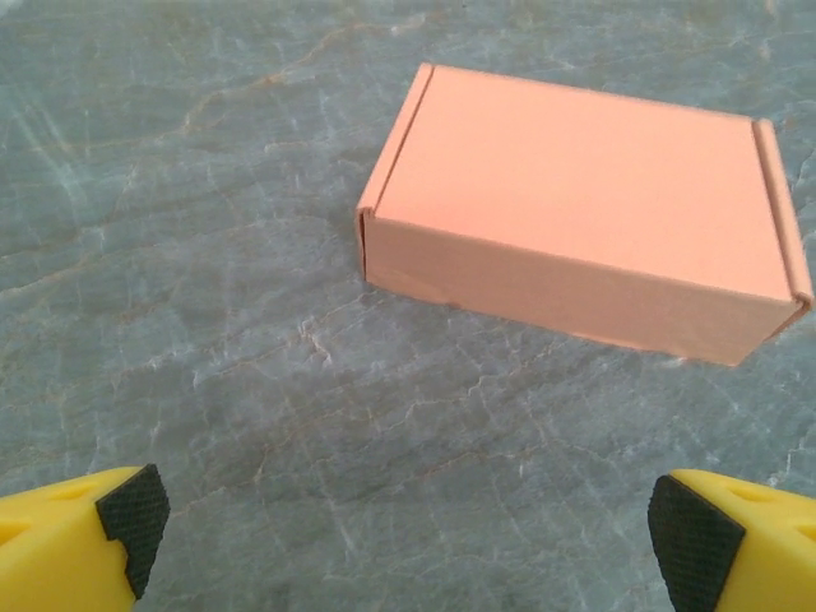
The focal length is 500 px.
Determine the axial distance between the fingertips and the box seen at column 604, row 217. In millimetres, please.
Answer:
105 millimetres
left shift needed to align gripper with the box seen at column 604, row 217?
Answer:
Nope
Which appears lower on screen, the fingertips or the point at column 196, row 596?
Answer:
The point at column 196, row 596
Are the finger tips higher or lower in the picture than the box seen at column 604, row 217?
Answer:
Lower
